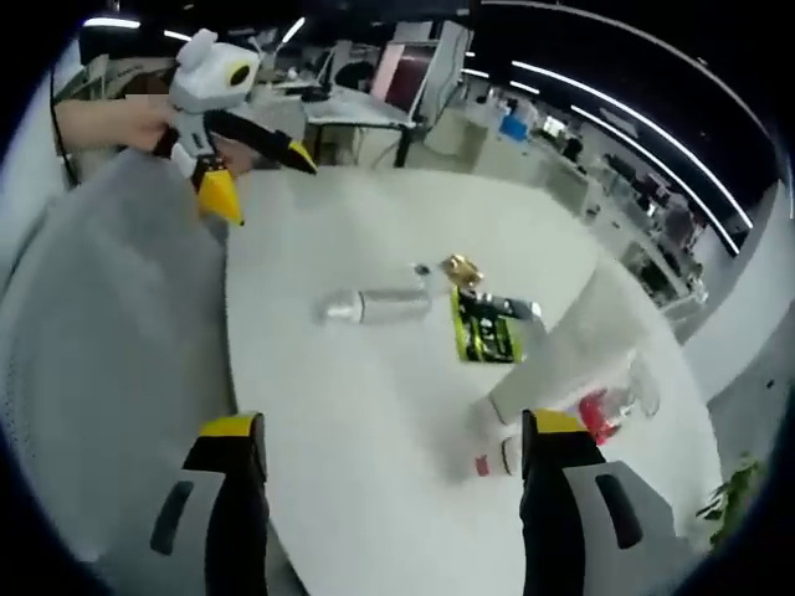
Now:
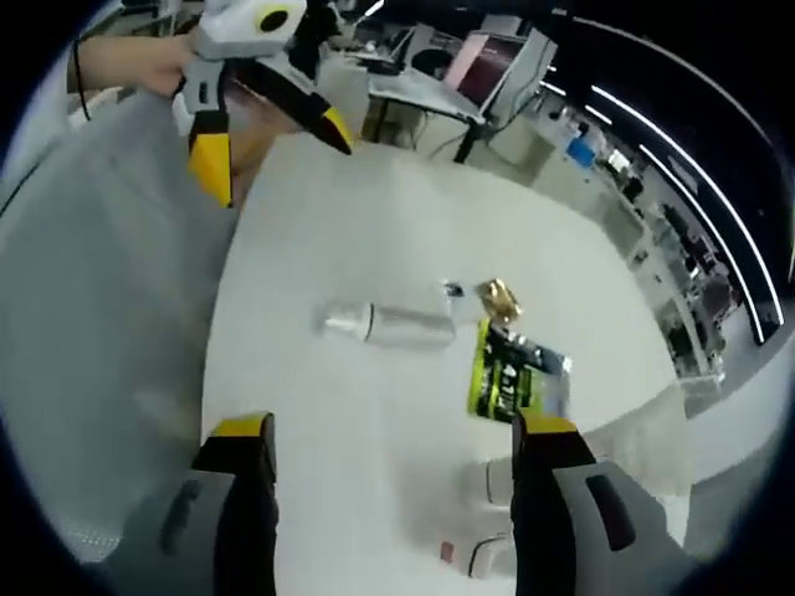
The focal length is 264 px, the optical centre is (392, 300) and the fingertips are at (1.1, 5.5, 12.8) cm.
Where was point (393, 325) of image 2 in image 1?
[381, 305]
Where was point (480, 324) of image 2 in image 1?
[450, 292]
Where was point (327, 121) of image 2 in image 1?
[292, 151]
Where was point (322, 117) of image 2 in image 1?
[288, 148]
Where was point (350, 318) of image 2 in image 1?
[345, 306]
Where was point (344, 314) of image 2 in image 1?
[340, 304]
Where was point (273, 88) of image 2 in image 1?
[242, 132]
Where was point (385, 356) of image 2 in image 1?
[379, 331]
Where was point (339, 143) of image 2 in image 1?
[306, 167]
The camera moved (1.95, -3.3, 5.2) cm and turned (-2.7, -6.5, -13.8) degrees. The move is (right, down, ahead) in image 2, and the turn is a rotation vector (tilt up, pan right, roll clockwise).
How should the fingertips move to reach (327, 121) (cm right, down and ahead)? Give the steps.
Match in image 1: (292, 151)
Lens distortion: significant, but it mostly cancels in the depth
With the camera's turn undone = (292, 151) rotated by (2.7, 6.5, 13.8) degrees = (362, 122)
Parallax in x = 362 - 327 = 35 px
Pixels from centre = 362 - 392 = -30 px
Depth = (focal length * move right - pixels from centre * move ahead) / parallax = (264 * 1.95 - (-30) * 5.2) / 35 = (514.8 - (-156)) / 35 = 670.8 / 35 = 19.2 cm
Right of the camera ≈ -5.8 cm
Down from the camera ≈ -16.1 cm
Offset = (right, down, depth) - fingertips = (-5.8, -16.1, 19.2) - (1.1, 5.5, 12.8) = (-6.9, -21.6, 6.4) cm
Would the fingertips close on that exact spot? no
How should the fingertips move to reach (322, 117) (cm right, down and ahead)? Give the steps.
Match in image 1: (288, 148)
Lens distortion: significant, but it mostly cancels in the depth
With the camera's turn undone = (288, 148) rotated by (2.7, 6.5, 13.8) degrees = (358, 119)
Parallax in x = 358 - 322 = 36 px
Pixels from centre = 358 - 392 = -34 px
Depth = (focal length * move right - pixels from centre * move ahead) / parallax = (264 * 1.95 - (-34) * 5.2) / 36 = (514.8 - (-176.8)) / 36 = 691.6 / 36 = 19.2 cm
Right of the camera ≈ -6.4 cm
Down from the camera ≈ -16.7 cm
Offset = (right, down, depth) - fingertips = (-6.4, -16.7, 19.2) - (1.1, 5.5, 12.8) = (-7.5, -22.2, 6.4) cm
Would the fingertips close on that exact spot? no
